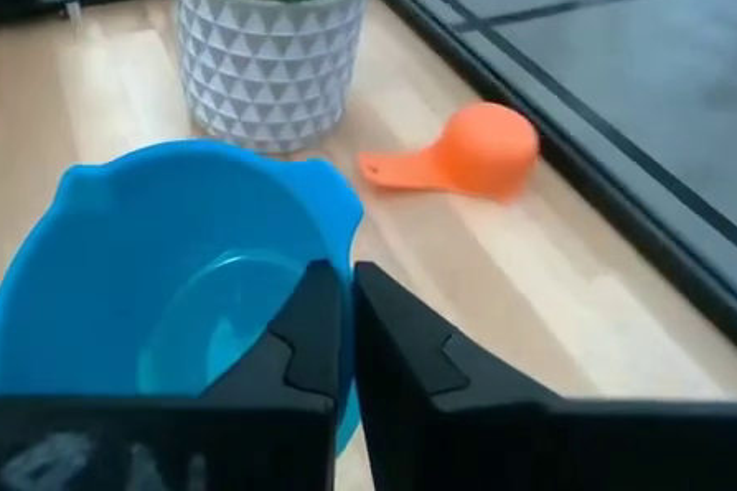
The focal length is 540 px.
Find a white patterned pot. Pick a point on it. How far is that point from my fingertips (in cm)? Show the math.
Where the fingertips would meet: at (347, 285), depth ≈ 10.9 cm
White patterned pot: at (266, 48), depth ≈ 33.4 cm
Forward = object depth − fingertip depth = 33.4 − 10.9 = 22.5 cm
Right of the fingertips ≈ -2.9 cm
Down from the fingertips ≈ -11.0 cm
Straight-line distance = √(forward² + right² + down²) = √(22.5² + (-2.9)² + (-11.0)²) = 25.2 cm
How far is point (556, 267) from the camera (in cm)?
35.5
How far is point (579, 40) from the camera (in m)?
2.163
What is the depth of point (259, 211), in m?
0.131
